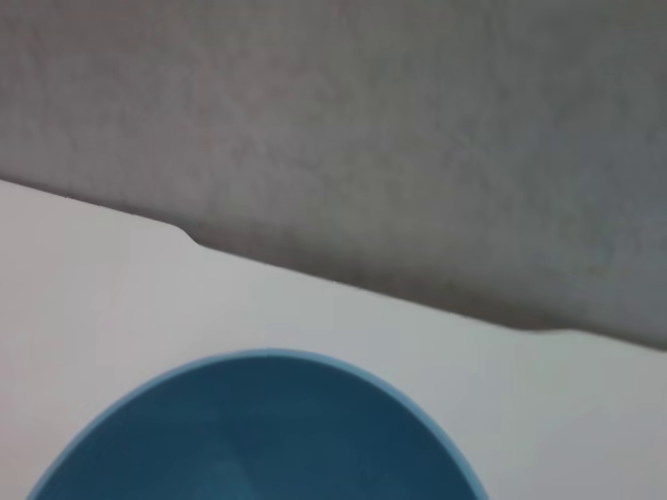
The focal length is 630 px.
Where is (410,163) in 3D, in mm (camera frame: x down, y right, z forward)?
(-76, 60, 542)

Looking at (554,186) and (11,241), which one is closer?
(554,186)

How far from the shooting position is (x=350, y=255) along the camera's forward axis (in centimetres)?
62.6

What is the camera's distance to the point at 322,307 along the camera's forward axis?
1.831 feet

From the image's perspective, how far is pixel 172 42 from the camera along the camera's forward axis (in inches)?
22.19

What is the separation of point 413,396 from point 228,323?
169mm

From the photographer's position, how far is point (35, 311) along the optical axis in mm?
533

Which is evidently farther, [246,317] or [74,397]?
[246,317]

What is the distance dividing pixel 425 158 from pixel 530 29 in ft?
0.428

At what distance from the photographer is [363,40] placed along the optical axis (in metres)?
0.498

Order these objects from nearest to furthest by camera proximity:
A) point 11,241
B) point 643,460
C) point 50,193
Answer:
point 643,460
point 11,241
point 50,193

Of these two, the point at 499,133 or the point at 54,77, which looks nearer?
the point at 499,133

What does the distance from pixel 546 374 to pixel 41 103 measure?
0.557 meters

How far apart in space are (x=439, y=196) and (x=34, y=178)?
1.546 feet

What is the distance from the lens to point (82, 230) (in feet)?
2.153

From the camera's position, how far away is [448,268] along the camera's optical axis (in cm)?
58.7

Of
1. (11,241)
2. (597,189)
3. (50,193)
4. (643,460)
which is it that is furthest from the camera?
(50,193)

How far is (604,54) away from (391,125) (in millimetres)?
168

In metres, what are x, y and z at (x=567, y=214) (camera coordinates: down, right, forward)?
(-0.030, 0.184, 0.515)

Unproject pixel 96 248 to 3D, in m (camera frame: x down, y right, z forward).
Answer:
(-0.003, -0.241, 0.627)

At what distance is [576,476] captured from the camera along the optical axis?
1.342 feet

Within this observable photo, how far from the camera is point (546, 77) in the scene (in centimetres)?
46.3

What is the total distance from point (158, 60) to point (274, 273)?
221mm
